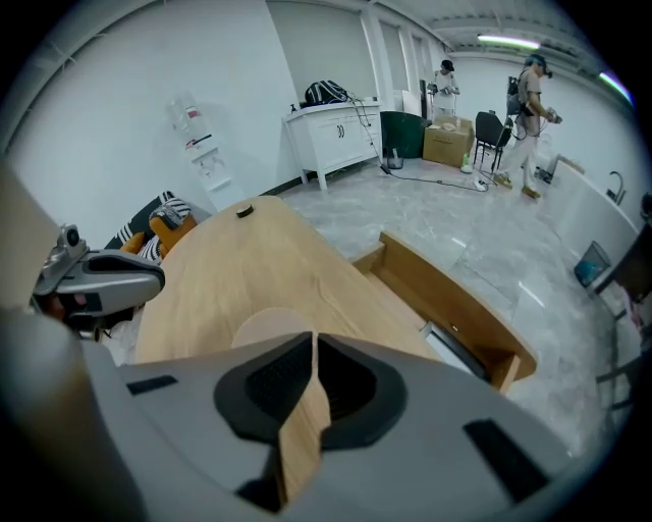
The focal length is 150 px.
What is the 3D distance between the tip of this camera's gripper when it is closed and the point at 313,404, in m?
0.096

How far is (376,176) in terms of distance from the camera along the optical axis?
1.513 m

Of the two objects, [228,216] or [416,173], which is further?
[416,173]

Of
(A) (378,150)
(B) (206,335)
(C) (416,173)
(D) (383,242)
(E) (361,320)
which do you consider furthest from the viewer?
(A) (378,150)

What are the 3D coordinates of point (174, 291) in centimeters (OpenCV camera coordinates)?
(-34.4, 7.2, 28.9)

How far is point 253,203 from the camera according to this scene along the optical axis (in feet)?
1.689

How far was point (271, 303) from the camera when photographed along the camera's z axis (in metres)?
0.220

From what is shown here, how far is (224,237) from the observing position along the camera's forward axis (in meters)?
0.397

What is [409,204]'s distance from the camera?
3.463ft

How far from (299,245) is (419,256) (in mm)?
231

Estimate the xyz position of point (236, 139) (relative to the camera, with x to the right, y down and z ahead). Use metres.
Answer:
(-0.792, -1.193, 1.176)

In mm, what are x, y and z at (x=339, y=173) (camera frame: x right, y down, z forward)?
(273, -1096, 1780)

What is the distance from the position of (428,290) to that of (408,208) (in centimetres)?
99.1

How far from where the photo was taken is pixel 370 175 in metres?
1.563

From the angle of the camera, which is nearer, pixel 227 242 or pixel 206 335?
pixel 206 335

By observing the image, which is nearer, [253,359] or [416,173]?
[253,359]

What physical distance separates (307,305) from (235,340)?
0.363 ft

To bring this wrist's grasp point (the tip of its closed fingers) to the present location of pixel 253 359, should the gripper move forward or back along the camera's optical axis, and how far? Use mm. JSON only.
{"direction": "back", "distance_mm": 35}

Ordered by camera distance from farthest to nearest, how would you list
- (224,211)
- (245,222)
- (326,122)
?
(326,122) → (224,211) → (245,222)

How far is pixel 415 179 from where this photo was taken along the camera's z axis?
4.317 ft

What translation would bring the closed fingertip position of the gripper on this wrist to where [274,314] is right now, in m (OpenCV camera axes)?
(-0.054, 0.022, 0.099)

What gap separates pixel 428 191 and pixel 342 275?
1456 millimetres

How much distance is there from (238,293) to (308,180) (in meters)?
1.886

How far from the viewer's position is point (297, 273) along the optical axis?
0.248 m

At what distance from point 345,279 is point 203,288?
28.3 cm

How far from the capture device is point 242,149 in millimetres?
1267

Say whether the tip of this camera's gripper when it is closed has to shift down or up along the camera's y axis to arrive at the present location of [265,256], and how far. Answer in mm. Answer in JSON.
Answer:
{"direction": "up", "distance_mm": 62}
